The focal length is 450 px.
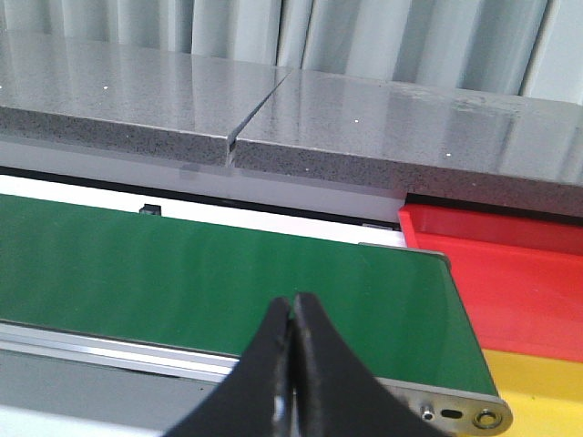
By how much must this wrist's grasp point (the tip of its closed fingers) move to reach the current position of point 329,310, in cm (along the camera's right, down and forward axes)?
(2.5, 3.8, 18.8)

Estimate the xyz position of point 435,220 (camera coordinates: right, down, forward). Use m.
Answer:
(0.182, 0.016, 0.555)

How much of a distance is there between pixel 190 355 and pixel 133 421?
7.5 centimetres

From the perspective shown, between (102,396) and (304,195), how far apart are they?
348mm

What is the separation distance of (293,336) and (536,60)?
1.218 m

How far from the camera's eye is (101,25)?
1202mm

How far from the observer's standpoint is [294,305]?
0.107 meters

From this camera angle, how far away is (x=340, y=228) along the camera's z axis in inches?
22.12

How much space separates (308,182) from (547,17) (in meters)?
0.861

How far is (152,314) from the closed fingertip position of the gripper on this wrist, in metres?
0.192

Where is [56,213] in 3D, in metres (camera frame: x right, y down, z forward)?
(-0.196, 0.005, 0.381)

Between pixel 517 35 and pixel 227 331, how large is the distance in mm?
1099

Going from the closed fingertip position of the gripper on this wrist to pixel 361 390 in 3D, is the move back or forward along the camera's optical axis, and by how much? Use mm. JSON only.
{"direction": "back", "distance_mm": 45}

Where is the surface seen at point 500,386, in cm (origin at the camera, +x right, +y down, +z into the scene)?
(16.2, 13.6, 34.6)

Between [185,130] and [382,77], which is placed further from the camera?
[382,77]

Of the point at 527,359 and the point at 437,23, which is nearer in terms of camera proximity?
the point at 527,359

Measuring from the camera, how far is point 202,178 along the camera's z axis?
0.577 m

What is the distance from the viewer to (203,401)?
7.0 centimetres

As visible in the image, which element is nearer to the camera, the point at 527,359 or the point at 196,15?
the point at 527,359

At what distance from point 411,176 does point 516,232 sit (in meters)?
0.150

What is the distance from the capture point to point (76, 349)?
266mm

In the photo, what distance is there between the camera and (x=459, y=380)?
0.260 m

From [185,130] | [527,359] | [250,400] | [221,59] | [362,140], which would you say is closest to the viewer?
[250,400]

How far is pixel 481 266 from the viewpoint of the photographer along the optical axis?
51.0 cm

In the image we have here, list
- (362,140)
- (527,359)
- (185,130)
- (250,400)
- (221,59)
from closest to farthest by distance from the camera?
(250,400) < (527,359) < (185,130) < (362,140) < (221,59)

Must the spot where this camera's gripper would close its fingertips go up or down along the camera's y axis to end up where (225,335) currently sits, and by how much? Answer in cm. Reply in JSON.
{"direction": "down", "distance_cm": 4.5}

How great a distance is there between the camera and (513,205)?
20.74 inches
